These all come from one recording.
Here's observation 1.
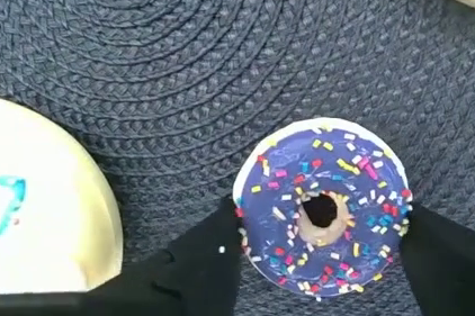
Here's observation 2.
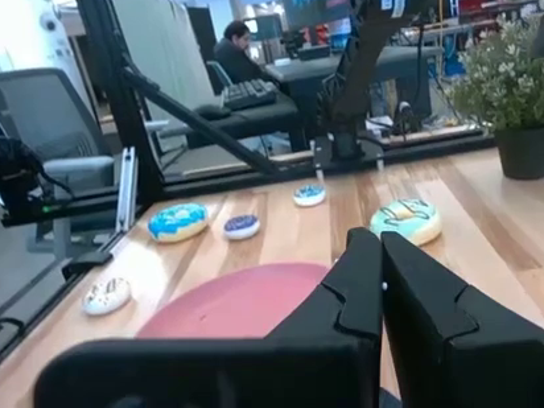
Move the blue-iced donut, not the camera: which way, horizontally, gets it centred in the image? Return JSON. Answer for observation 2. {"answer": "right"}
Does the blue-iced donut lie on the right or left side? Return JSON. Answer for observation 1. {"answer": "right"}
